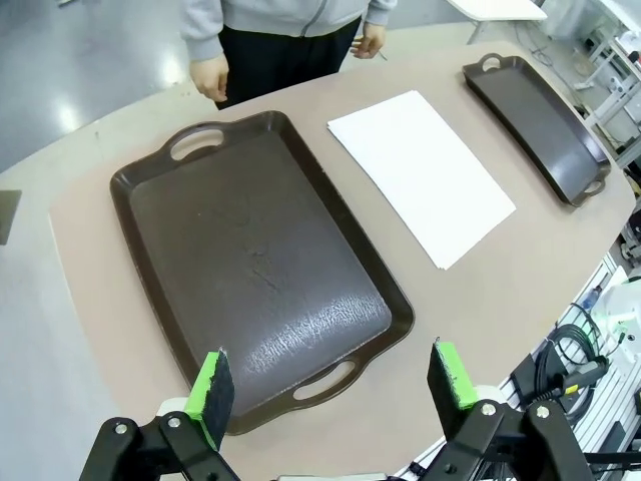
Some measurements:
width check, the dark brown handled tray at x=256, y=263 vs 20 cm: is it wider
yes
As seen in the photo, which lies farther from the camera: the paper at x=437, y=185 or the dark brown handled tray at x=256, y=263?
the paper
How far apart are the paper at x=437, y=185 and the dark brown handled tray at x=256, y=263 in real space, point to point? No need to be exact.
32 cm
